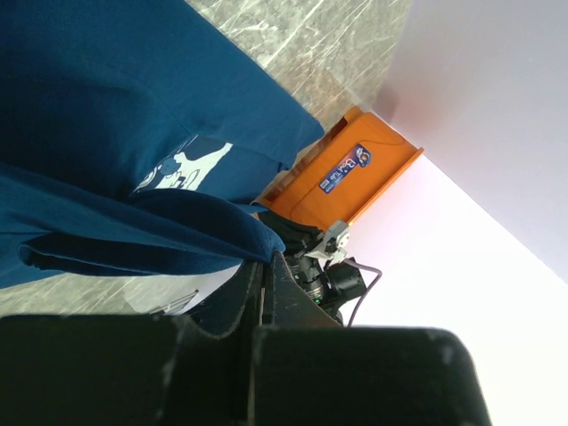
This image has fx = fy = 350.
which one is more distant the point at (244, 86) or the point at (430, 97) point at (430, 97)
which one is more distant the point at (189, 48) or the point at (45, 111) point at (189, 48)
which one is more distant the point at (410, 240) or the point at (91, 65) point at (410, 240)
